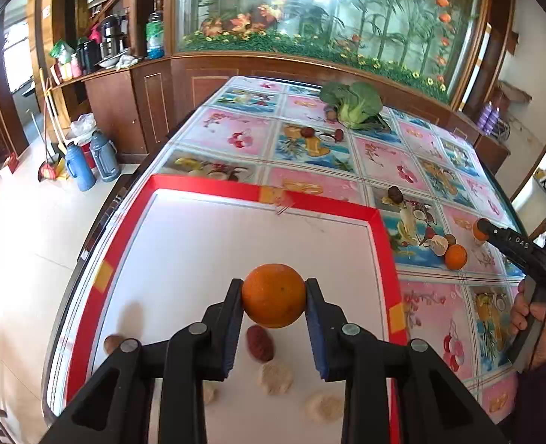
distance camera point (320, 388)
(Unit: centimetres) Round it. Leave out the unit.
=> 14
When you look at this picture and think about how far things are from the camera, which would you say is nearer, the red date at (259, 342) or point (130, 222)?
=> red date at (259, 342)
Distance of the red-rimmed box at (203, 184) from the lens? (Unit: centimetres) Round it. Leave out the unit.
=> 24
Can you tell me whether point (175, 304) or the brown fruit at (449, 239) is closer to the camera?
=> point (175, 304)
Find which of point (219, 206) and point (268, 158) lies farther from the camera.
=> point (268, 158)
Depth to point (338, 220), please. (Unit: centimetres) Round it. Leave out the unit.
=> 26
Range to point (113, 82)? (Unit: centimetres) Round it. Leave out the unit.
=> 92
